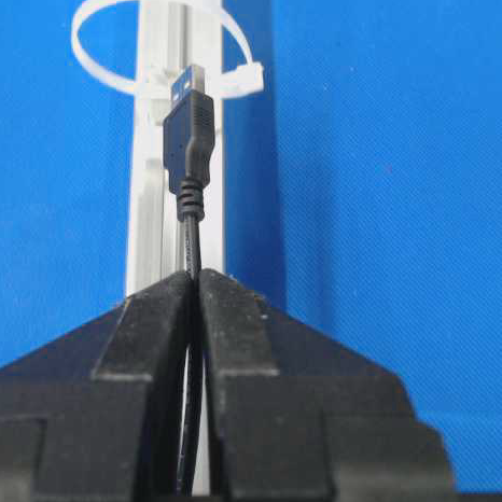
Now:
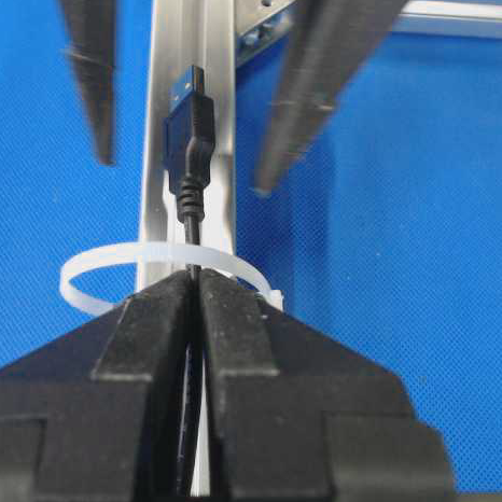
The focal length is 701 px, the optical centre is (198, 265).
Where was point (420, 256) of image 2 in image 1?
[389, 72]
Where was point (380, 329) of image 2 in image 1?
[353, 130]
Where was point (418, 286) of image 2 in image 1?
[387, 96]
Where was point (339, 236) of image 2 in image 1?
[317, 56]
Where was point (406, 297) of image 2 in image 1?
[376, 105]
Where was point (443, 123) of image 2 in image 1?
out of view
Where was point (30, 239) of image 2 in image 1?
[43, 60]
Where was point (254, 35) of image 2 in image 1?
out of view
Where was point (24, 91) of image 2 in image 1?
out of view
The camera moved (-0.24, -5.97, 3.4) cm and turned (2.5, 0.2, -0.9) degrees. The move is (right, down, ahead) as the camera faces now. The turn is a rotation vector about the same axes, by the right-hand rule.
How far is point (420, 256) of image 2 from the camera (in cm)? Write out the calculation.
Same point in image 1: (389, 72)
Lens distortion: small
Without the rotation = (389, 72) rotated by (-2.5, -0.2, 0.9) degrees = (387, 108)
Shift in y = 108 - 256 = -148 px
Pixels from centre = 108 - 265 = -157 px
Depth = (focal length × move down - pixels from centre × move ahead) / shift = (701 × (-5.97) - (-157) × 3.4) / (-148) = (-4184.97 - (-533.8)) / (-148) = -3651.17 / (-148) = 24.7 cm
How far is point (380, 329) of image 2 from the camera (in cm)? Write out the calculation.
Same point in image 1: (353, 130)
Lens distortion: small
Without the rotation = (353, 130) rotated by (-2.5, -0.2, 0.9) degrees = (351, 164)
Shift in y = 164 - 329 = -165 px
Pixels from centre = 164 - 265 = -101 px
Depth = (focal length × move down - pixels from centre × move ahead) / shift = (701 × (-5.97) - (-101) × 3.4) / (-165) = (-4184.97 - (-343.4)) / (-165) = -3841.57 / (-165) = 23.3 cm
